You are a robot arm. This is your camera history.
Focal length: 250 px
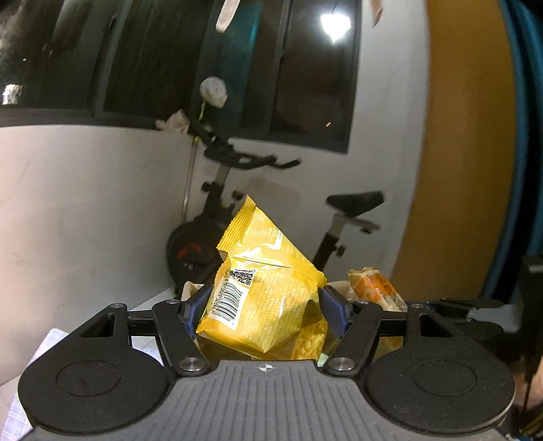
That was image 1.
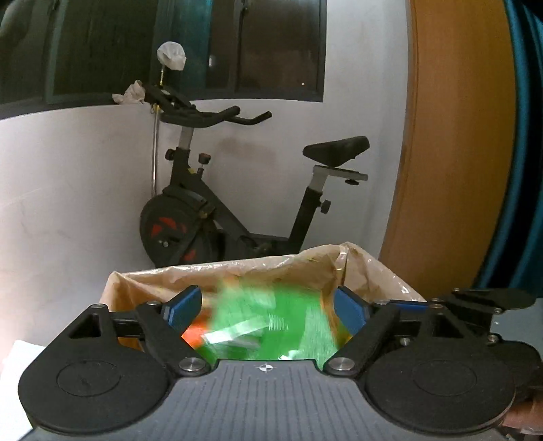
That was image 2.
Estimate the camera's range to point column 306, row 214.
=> approximately 87.9cm
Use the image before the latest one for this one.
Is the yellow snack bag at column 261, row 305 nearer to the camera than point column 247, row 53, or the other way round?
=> the yellow snack bag at column 261, row 305
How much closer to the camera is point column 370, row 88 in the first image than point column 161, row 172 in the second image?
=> 18.7cm
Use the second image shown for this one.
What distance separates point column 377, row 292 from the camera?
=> approximately 28.4cm
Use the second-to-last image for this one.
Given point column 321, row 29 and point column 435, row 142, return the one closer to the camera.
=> point column 435, row 142
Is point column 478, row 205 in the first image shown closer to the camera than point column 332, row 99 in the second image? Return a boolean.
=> true
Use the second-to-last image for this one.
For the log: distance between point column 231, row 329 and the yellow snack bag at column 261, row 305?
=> approximately 2.0cm
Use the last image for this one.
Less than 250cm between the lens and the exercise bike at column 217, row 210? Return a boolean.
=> true
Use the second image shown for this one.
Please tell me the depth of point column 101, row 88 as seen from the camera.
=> approximately 88.4cm
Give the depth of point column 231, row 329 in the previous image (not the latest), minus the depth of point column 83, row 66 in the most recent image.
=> -63.6cm
